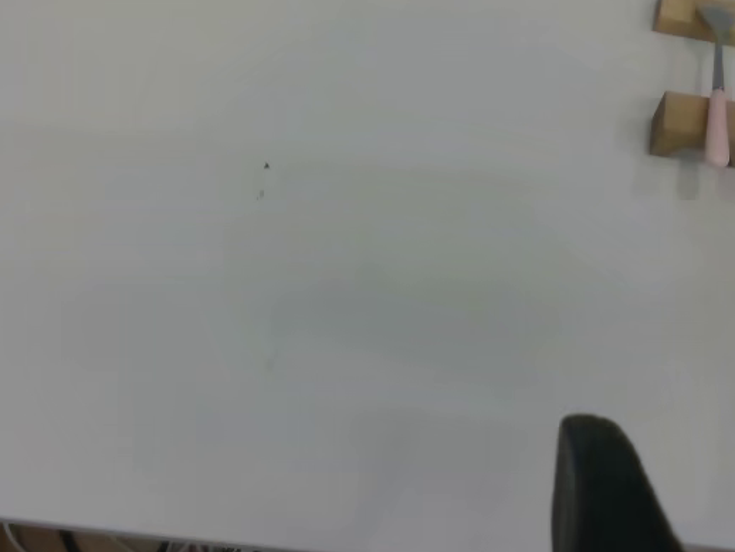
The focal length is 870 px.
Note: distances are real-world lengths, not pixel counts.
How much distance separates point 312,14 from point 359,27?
0.114 feet

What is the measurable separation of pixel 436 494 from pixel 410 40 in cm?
31.1

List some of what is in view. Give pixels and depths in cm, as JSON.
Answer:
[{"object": "spoon", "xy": [715, 105], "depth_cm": 53.0}]

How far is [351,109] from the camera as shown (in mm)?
578

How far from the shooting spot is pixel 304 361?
1.656ft

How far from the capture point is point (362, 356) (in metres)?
0.505

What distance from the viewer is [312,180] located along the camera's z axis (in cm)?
55.6

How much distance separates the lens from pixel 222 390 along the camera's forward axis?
0.498 meters

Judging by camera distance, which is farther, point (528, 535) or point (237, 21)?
point (237, 21)

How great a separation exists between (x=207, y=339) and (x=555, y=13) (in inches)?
13.00

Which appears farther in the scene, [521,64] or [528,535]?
[521,64]

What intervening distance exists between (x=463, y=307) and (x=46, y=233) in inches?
10.24

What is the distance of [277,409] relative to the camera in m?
0.493

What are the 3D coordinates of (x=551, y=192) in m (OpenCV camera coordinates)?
(0.116, -0.053, 0.548)

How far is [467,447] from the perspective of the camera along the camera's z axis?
0.481 meters

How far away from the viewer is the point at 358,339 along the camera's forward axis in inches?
20.06

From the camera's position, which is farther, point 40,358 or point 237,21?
point 237,21

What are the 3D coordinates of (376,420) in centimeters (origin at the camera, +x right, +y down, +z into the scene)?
(0.5, 8.2, 48.9)
